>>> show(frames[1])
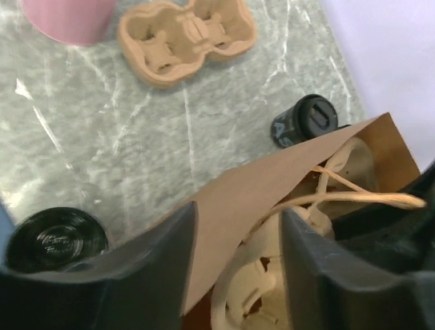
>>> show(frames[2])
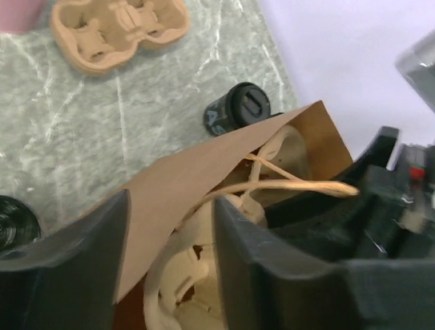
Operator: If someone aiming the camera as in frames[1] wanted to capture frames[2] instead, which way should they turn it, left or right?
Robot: right
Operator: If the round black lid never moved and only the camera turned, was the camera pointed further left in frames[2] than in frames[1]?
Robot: no
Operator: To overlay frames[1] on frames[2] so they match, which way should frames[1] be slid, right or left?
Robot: left
